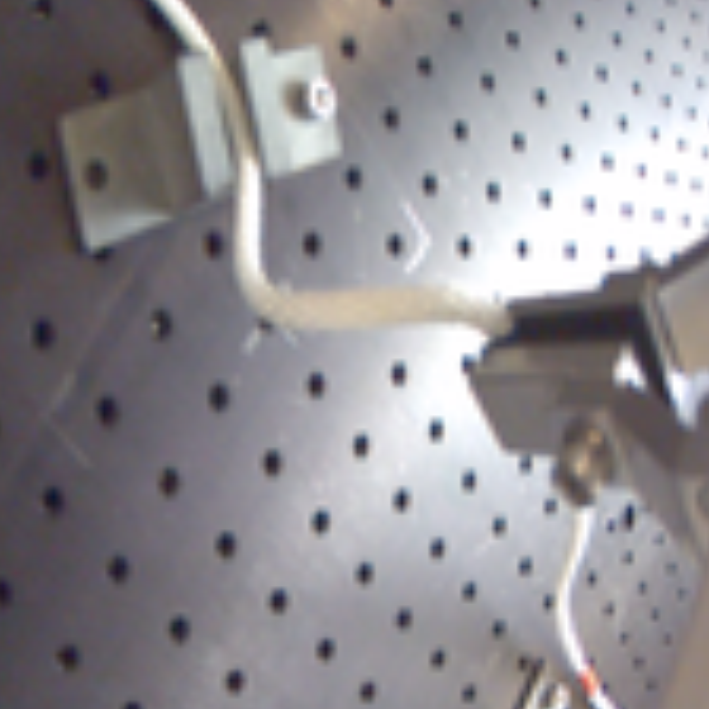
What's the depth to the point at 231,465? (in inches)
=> About 7.8 in from the camera.
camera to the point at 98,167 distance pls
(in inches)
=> I'd say 6.9 in.
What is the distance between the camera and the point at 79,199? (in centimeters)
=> Close to 16.6 cm.
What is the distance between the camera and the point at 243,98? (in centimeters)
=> It's roughly 17.1 cm from the lens.
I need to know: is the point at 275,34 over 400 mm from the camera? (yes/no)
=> No
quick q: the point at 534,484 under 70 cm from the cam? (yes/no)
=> Yes
